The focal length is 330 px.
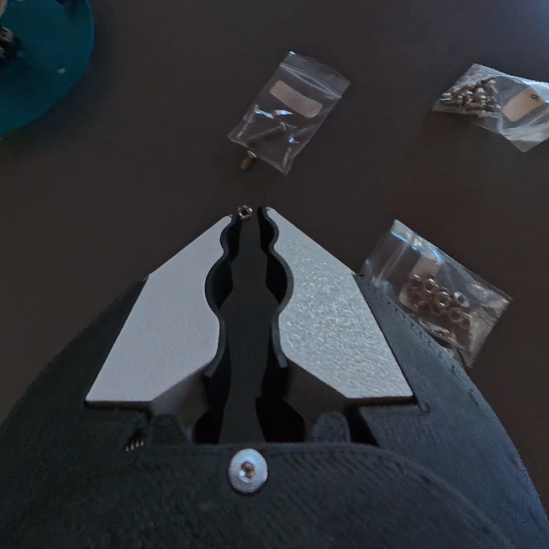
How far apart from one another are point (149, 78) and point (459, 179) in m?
0.18

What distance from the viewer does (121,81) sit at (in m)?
0.17

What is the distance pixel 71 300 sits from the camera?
0.515 feet

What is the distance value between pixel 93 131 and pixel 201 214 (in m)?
0.08

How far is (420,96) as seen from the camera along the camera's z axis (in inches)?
6.89

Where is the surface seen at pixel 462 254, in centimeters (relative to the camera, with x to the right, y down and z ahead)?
(8.9, -1.1, 16.3)

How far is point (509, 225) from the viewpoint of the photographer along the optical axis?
166 mm

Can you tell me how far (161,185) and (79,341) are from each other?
0.11 metres

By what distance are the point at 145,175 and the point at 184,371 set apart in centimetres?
13.1

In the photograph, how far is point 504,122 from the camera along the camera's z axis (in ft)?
0.52

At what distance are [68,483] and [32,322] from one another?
0.445ft

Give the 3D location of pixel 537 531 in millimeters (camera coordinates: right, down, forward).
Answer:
(38, 36, 54)

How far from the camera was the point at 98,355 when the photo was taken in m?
0.07

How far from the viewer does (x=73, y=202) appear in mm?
163

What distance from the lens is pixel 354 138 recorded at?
0.561ft

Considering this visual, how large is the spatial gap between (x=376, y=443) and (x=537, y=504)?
0.92 inches

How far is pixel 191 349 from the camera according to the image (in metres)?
0.07

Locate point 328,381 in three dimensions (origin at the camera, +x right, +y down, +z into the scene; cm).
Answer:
(1.1, 2.1, 7.1)
